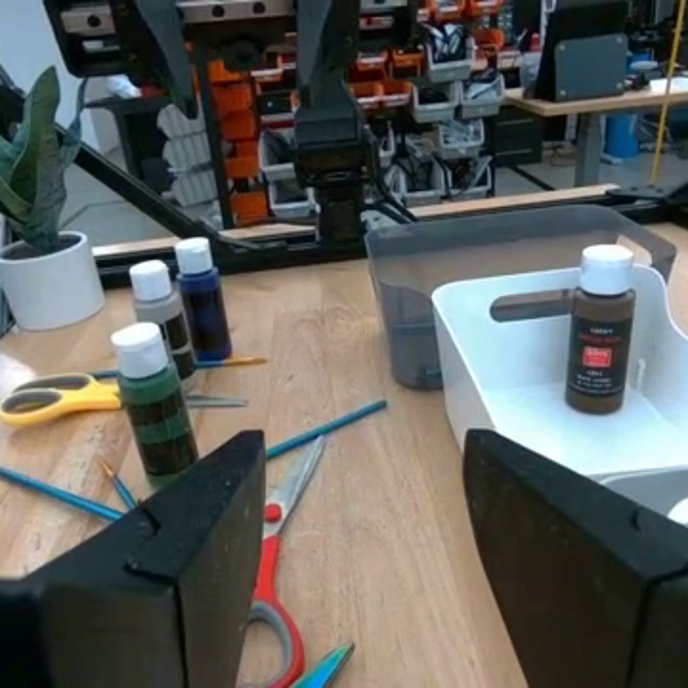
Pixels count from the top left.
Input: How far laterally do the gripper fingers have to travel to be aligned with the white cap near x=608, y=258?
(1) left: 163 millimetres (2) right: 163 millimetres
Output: 2
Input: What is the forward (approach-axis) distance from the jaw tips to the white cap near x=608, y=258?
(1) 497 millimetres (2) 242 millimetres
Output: 2
